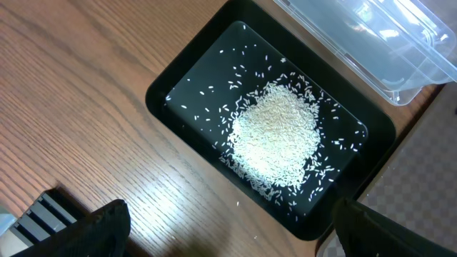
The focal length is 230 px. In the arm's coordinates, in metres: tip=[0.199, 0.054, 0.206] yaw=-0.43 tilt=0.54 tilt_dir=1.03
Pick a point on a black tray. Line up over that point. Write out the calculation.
Black tray: pixel (240, 27)
Going straight down, the gripper lands at: (218, 167)
Error right in the image ≈ 0.028 m
Error up in the image ≈ 0.192 m
Image right, in the arm's axes = (cos(yaw), sin(yaw)) = (cos(-0.43), sin(-0.43)) = (0.909, -0.417)
Image up, in the arm's axes = (-sin(yaw), cos(yaw)) = (0.417, 0.909)
Move = error right × image right + error up × image up = 0.028 × (0.909, -0.417) + 0.192 × (0.417, 0.909) = (0.106, 0.163) m
Goal = tip + move = (0.199, 0.054) + (0.106, 0.163) = (0.305, 0.217) m
Distance to move = √(0.106² + 0.163²) = 0.194 m
Lined up to begin with (within 0.02 m)? 0.194 ≥ 0.02, so no
